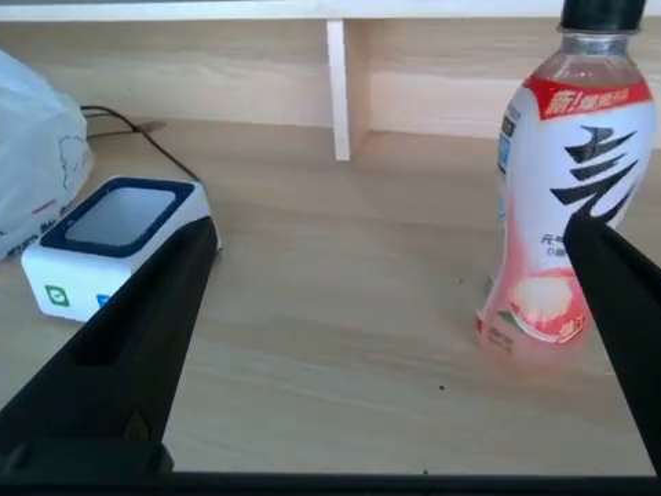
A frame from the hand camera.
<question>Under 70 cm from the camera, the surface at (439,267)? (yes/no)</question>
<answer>Yes.</answer>
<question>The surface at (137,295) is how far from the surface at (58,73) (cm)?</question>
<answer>79.7 cm.</answer>
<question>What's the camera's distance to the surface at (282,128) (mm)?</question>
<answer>618 mm.</answer>
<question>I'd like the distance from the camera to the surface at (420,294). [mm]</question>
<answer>333 mm.</answer>
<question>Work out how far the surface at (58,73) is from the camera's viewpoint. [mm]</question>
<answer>728 mm.</answer>
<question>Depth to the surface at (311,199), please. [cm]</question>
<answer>46.1 cm.</answer>
